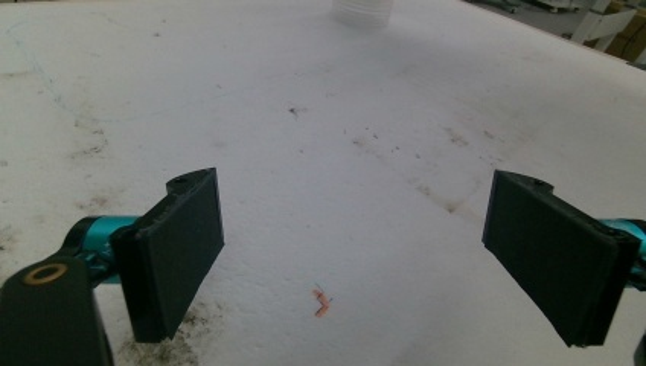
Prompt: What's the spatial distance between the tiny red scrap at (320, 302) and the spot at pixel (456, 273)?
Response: Close to 6.5 centimeters.

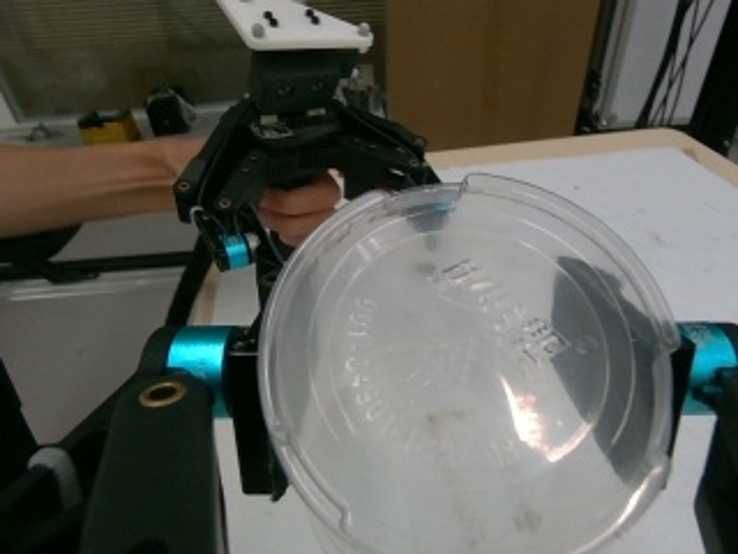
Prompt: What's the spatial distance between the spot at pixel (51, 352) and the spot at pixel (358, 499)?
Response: Close to 137.5 centimeters.

